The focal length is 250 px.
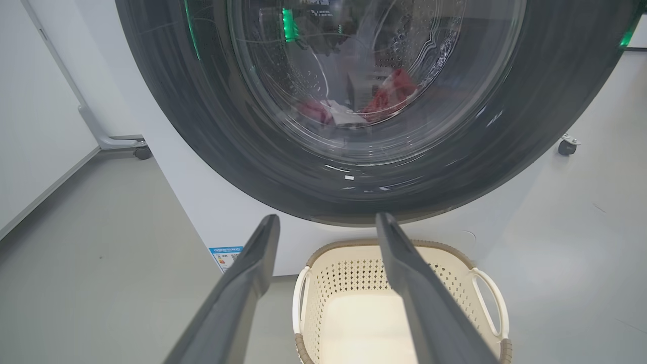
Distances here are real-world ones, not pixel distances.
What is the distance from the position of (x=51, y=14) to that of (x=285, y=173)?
893 millimetres

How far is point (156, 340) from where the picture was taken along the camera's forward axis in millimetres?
431

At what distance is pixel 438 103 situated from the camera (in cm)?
32.4

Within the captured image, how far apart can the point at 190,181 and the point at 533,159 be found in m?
0.43

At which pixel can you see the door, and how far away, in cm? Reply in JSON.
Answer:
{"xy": [202, 126], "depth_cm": 26.7}

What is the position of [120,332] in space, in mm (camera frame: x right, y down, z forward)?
(-373, 285, 445)

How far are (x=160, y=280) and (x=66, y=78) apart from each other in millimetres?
732

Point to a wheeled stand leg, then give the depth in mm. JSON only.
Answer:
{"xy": [115, 144], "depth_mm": 889}

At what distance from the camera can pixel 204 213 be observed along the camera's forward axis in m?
0.39

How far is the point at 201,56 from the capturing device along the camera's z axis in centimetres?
24.4

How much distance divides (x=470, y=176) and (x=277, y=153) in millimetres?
238

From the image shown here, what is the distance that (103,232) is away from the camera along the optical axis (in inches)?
25.78

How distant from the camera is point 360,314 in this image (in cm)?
45.0

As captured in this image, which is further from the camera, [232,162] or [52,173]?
[52,173]

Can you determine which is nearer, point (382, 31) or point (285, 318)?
point (382, 31)

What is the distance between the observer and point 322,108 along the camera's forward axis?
37.0cm

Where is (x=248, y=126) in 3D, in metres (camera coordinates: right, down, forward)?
(-0.083, -0.059, 0.284)

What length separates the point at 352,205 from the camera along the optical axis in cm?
32.9
